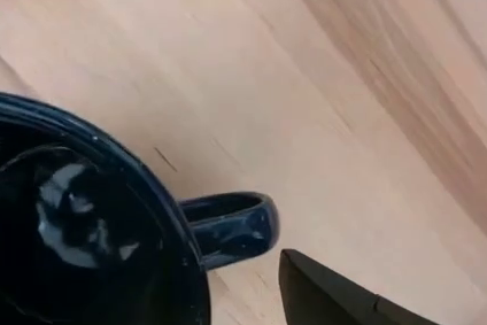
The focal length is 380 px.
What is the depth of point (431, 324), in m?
0.064
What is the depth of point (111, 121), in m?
0.165
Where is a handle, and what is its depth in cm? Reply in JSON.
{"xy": [229, 221], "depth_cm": 11.0}
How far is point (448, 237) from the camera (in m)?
0.189
